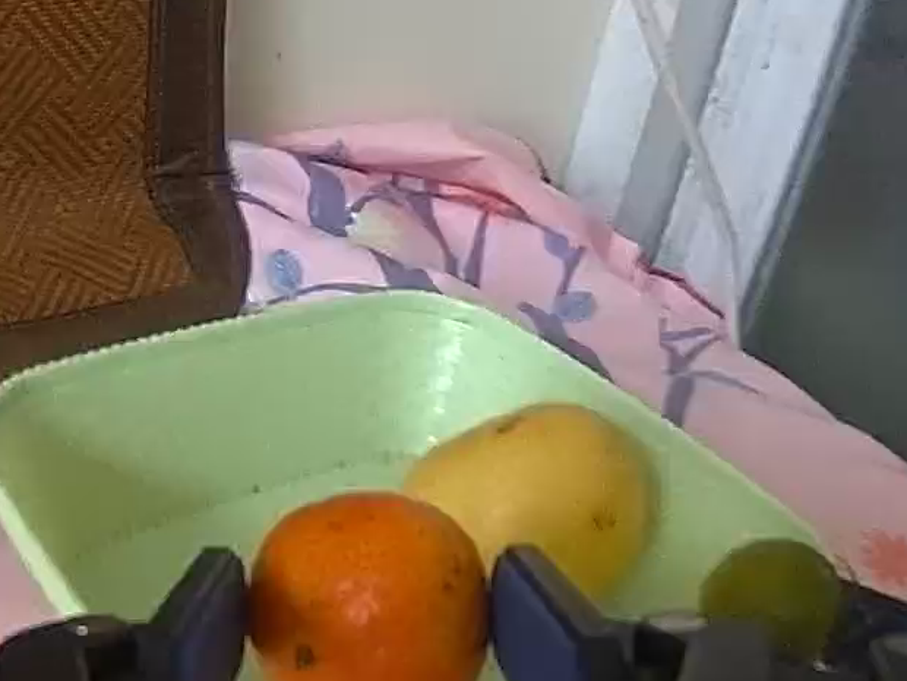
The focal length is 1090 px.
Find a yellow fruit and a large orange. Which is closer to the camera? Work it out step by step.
Yellow fruit: at (556, 478), depth: about 25.6 cm
Large orange: at (369, 590), depth: about 14.0 cm
Comparison: 14.0 < 25.6
Answer: large orange
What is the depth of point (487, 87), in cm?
54.5
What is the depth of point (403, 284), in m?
0.42
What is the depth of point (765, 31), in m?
0.50
